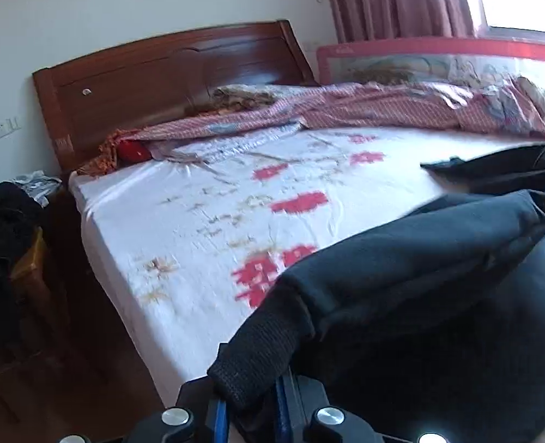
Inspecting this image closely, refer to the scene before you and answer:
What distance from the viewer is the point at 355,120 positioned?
116.4cm

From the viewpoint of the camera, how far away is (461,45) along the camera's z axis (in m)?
1.380

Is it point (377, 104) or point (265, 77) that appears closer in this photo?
point (377, 104)

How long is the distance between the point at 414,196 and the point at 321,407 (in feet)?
1.686

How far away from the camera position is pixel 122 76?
1635 mm

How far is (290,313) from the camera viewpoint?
3.77 inches

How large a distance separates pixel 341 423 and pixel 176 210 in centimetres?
63.6

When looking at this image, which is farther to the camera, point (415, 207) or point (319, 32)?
point (319, 32)

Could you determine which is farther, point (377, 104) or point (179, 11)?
point (179, 11)

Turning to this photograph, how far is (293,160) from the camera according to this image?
85.3cm

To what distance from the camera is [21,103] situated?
136.9cm

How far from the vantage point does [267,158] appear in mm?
924

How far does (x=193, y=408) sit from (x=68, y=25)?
2080 mm

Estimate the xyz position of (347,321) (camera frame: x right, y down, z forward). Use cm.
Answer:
(2.5, 3.2, 10.3)

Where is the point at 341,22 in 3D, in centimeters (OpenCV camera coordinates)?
(60.6, -170.4, 246.3)

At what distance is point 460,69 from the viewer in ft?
4.759

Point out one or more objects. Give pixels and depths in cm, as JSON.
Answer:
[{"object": "pink guard rail", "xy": [437, 61], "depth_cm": 155.8}, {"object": "wooden headboard", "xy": [165, 80], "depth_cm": 177.8}, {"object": "flowered bed", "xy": [193, 199], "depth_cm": 70.1}, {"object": "rumpled pink quilt", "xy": [356, 101], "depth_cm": 121.9}, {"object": "ribbed cuff", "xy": [259, 363], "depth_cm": 8.5}]

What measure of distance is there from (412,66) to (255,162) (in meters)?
1.385
